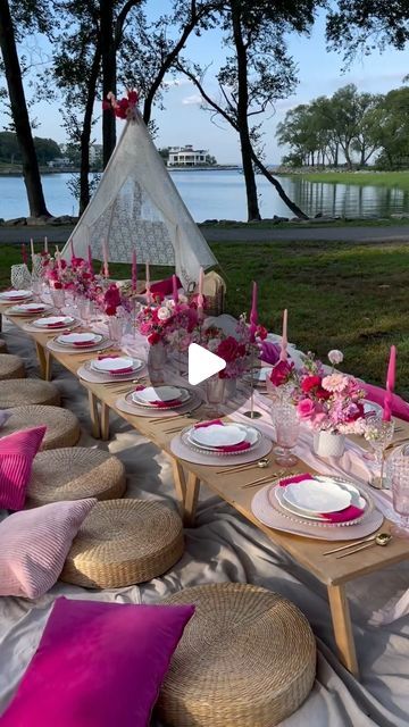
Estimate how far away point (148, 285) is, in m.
3.867
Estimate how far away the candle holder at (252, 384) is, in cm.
285.4
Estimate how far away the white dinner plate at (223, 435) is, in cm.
249.6
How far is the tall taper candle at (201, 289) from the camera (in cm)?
329.1
